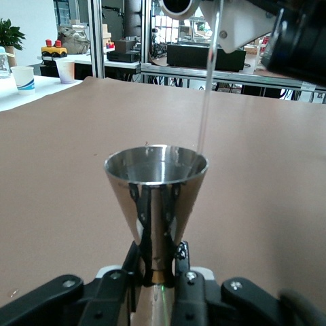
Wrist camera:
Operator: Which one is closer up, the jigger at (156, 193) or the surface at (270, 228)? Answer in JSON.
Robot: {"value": "jigger at (156, 193)"}
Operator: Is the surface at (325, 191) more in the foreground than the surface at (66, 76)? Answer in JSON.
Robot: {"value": true}
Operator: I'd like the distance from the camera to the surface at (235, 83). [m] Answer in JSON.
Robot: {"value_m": 1.583}
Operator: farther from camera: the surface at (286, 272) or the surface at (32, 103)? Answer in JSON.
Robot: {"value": "surface at (32, 103)"}
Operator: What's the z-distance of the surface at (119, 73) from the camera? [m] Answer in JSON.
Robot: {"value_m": 1.737}
